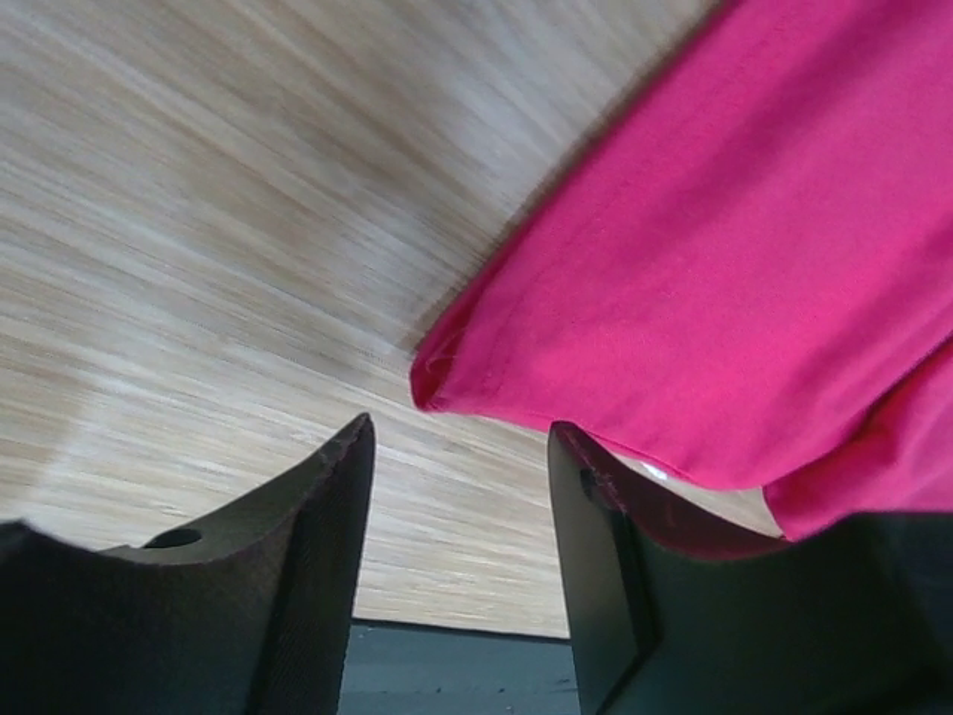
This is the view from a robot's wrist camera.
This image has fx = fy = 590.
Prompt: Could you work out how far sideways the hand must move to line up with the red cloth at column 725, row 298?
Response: right: 77 mm

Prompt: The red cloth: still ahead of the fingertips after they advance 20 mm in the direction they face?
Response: yes

